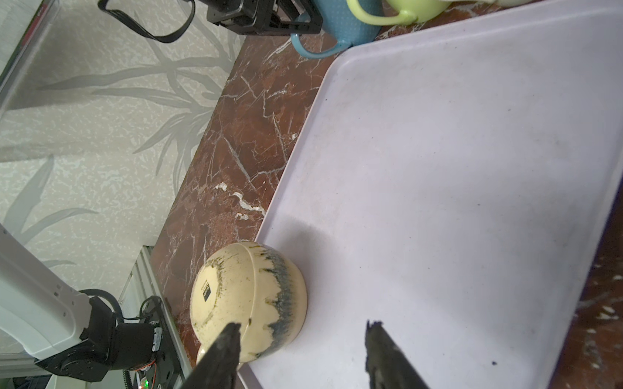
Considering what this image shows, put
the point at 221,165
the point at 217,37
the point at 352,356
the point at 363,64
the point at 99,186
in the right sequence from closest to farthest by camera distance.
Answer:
the point at 352,356, the point at 363,64, the point at 221,165, the point at 99,186, the point at 217,37

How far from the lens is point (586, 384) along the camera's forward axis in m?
0.132

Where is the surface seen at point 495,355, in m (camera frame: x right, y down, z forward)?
(0.108, 0.089, 0.154)

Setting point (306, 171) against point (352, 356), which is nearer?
point (352, 356)

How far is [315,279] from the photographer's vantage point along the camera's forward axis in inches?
10.10

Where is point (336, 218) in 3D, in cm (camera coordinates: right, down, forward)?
(2.5, 2.4, 26.2)

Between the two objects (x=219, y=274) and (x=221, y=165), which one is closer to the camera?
(x=219, y=274)

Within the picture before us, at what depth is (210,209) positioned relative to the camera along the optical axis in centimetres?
47.0

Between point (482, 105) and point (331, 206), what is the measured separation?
0.154m

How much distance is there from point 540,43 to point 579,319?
176mm

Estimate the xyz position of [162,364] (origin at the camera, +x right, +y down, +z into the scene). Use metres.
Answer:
(-0.238, 0.252, 0.387)

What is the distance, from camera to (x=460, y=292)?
0.175 m

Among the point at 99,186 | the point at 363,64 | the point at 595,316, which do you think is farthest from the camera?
the point at 99,186

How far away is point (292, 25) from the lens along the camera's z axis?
0.251m

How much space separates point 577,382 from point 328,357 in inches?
6.09

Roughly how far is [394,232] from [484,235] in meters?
0.062

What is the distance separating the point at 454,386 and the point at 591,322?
0.258ft

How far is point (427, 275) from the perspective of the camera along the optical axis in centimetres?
19.1

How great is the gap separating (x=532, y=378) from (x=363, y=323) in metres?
0.104

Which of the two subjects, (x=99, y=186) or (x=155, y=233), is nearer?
(x=99, y=186)

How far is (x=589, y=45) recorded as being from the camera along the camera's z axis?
0.564ft

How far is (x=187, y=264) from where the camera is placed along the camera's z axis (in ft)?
1.511

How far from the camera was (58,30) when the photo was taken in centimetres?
47.7
